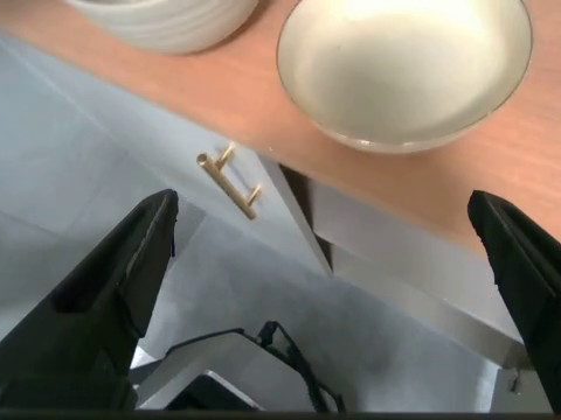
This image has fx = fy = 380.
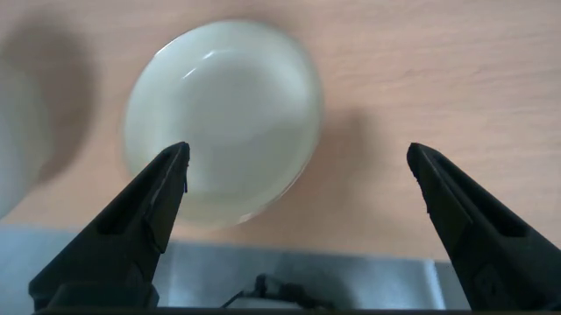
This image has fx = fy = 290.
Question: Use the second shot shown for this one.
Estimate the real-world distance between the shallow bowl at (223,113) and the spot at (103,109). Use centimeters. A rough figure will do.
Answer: about 12 centimetres

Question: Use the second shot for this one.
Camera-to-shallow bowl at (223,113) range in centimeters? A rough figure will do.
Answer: about 23 centimetres

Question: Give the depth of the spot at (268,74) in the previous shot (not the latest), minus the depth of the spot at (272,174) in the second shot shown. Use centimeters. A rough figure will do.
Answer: 7 centimetres

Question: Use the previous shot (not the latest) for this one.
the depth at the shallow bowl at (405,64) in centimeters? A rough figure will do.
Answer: about 24 centimetres

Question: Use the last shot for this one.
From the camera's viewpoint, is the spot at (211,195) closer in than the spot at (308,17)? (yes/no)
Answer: yes

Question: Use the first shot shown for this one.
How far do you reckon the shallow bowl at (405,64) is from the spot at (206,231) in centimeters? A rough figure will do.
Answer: about 87 centimetres

